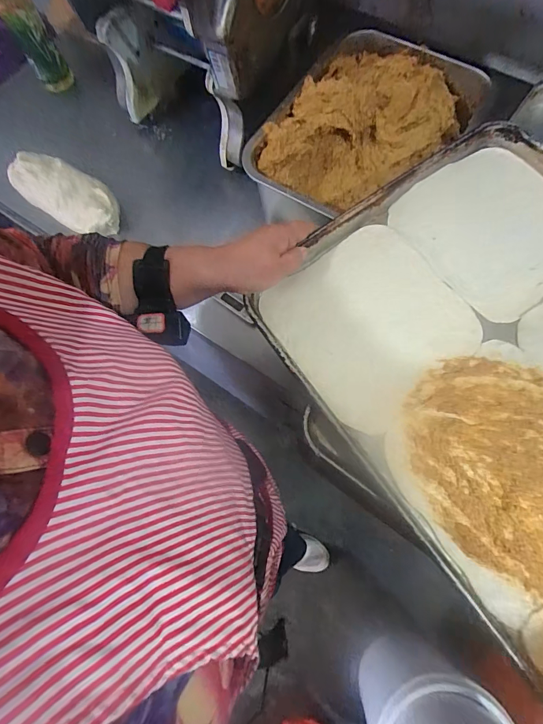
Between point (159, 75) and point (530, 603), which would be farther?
point (159, 75)

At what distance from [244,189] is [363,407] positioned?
18.87 inches

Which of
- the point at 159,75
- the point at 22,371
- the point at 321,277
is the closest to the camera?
the point at 22,371

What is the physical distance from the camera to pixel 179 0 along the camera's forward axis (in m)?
0.415

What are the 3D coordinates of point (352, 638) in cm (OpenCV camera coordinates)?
(24.0, 81.4, 114.5)

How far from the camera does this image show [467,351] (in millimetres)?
391

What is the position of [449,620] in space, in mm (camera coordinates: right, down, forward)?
(505, 730, 1093)

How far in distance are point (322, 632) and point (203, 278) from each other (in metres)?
1.226

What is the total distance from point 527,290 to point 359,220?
0.649 ft

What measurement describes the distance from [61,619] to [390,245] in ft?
1.396

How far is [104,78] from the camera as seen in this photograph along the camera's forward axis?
78.1 cm

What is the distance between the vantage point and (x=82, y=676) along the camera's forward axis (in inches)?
6.36

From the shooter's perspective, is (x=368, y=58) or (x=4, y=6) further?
(x=4, y=6)

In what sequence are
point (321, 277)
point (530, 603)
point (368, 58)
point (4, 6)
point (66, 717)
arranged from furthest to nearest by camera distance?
point (4, 6) → point (368, 58) → point (321, 277) → point (530, 603) → point (66, 717)

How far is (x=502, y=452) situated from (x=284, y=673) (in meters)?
1.141

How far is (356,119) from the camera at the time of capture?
0.518 meters

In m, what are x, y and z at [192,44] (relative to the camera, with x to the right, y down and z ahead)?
(-0.134, -0.539, 0.625)

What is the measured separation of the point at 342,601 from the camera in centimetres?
122.7

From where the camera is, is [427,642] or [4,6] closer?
[4,6]

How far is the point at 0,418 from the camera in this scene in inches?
7.58

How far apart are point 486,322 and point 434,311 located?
0.055 m

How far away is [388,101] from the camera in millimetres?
555

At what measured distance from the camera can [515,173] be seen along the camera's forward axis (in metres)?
0.455
